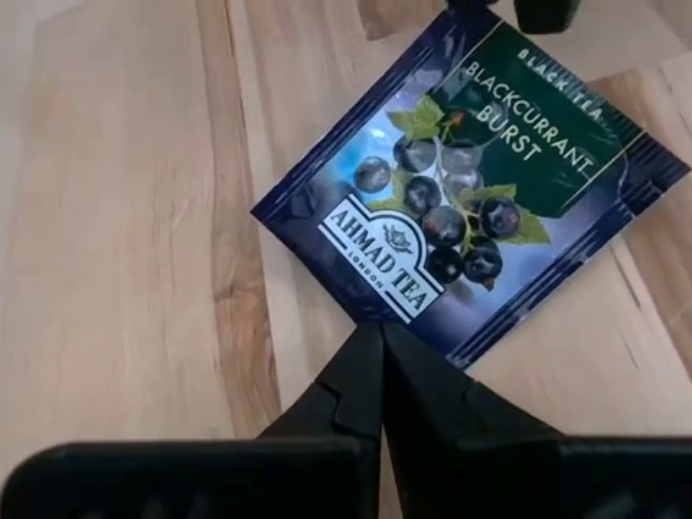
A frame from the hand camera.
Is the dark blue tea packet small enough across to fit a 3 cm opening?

No.

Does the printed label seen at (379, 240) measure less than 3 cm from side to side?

Yes.

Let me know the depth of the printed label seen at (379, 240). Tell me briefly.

Around 11.5 cm.

